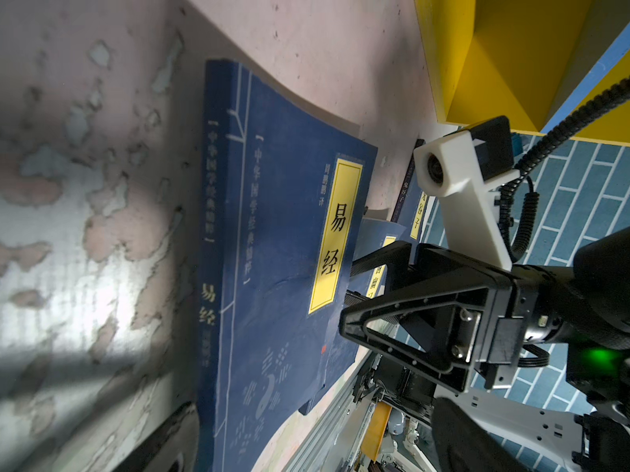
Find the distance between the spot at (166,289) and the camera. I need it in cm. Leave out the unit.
8.8
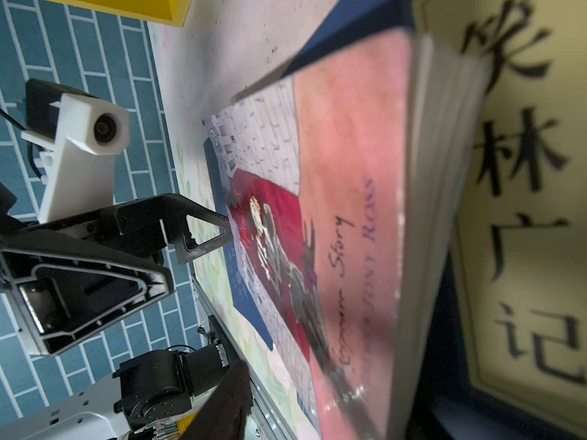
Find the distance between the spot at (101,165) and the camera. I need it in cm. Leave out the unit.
18.2
